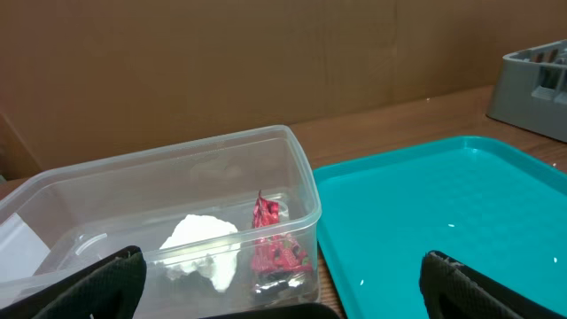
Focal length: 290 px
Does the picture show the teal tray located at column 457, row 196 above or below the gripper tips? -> The teal tray located at column 457, row 196 appears above the gripper tips in the picture.
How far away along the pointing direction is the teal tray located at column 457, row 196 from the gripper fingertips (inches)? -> Estimated 8.8 in.
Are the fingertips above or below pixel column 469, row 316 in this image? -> In the image, the fingertips are above pixel column 469, row 316.
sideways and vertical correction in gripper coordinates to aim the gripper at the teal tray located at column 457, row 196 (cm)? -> You'd move 21.1 cm right and 12.0 cm down.
